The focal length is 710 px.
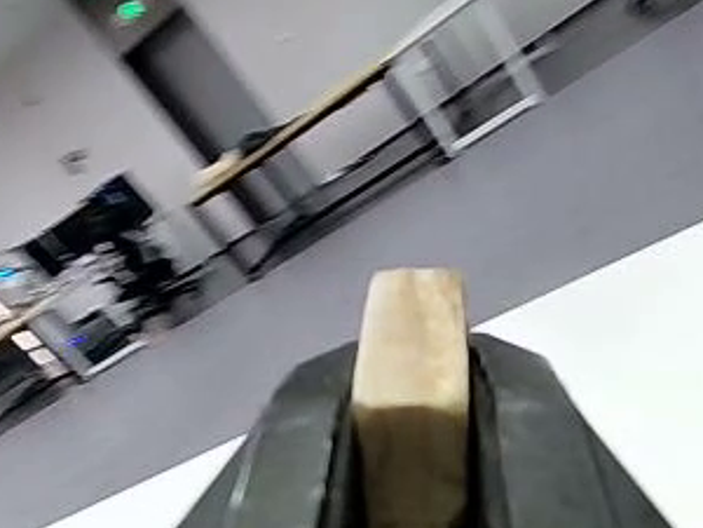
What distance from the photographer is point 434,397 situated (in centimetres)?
7.4

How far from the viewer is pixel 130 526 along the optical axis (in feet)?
2.024

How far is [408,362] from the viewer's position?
0.080 m

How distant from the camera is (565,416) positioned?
7.1 centimetres

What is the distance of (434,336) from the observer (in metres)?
0.084

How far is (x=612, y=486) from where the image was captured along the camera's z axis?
6.3 cm
